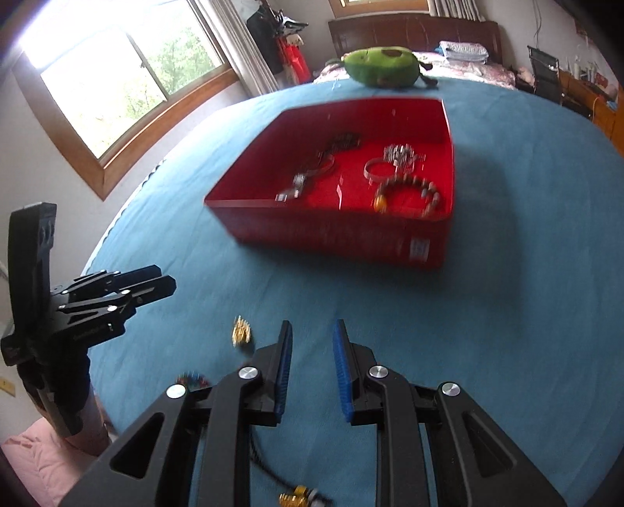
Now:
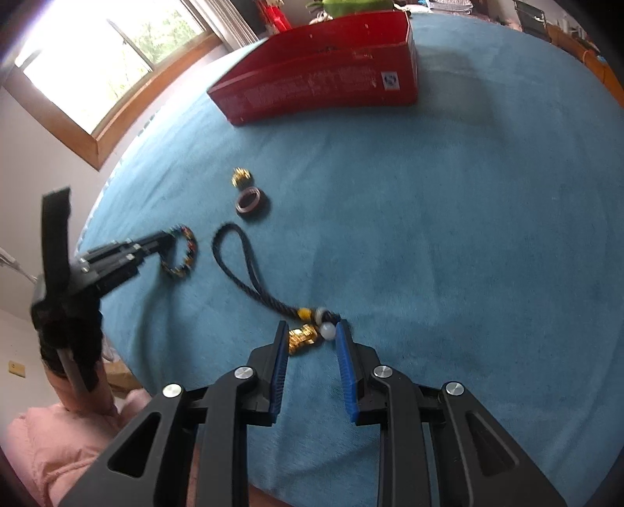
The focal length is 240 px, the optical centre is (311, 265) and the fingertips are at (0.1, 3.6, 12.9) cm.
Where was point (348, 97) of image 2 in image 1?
[365, 255]
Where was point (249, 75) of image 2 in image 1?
[252, 204]
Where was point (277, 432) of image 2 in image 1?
out of view
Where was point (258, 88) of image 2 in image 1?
[263, 220]
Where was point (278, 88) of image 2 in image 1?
[285, 226]
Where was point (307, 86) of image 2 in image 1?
[319, 233]
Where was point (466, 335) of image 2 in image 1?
out of view
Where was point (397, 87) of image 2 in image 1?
[424, 258]
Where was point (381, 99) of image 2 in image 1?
[402, 263]
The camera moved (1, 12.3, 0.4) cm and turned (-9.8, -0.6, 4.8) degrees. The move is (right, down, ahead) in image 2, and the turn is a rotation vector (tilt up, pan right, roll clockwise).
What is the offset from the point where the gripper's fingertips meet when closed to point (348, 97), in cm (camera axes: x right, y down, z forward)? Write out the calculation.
In image 1: (365, 255)
Lens distortion: too large to triangulate
Estimated depth ≈ 19.9 cm
Right of the camera ≈ 3.8 cm
Down from the camera ≈ -17.2 cm
Offset = (right, down, depth) - fingertips = (3.8, -17.2, 19.9) - (0.1, 3.6, 12.9) = (3.7, -20.8, 7.0) cm
Between the fingers? no
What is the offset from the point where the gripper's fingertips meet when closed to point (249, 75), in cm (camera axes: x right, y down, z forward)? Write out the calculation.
In image 1: (252, 204)
Lens distortion: too large to triangulate
Estimated depth ≈ 19.4 cm
Right of the camera ≈ -6.9 cm
Down from the camera ≈ -20.9 cm
Offset = (right, down, depth) - fingertips = (-6.9, -20.9, 19.4) - (0.1, 3.6, 12.9) = (-7.0, -24.5, 6.5) cm
Between the fingers? no
